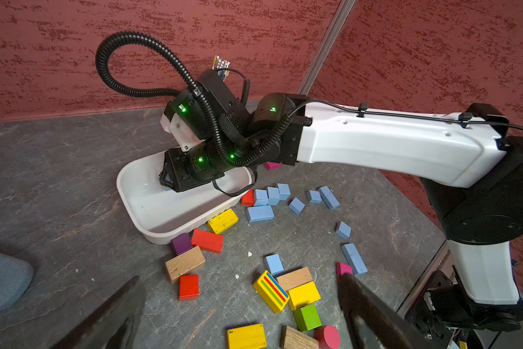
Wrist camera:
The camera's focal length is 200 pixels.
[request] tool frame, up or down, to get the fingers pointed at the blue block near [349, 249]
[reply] down
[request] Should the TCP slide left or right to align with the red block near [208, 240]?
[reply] left
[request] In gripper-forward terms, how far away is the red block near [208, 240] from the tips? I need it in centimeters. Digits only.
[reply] 21.9
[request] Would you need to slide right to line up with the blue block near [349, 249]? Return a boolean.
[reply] True
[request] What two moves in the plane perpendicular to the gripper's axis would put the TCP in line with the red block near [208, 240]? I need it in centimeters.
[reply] left by 6.4, then down by 19.0
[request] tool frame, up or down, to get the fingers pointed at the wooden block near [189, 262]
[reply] down
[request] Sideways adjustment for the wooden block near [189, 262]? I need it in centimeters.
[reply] left by 8.9
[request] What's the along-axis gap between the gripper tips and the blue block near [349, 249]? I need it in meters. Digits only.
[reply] 0.267
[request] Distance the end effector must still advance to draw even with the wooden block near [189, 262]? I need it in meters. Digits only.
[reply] 0.168
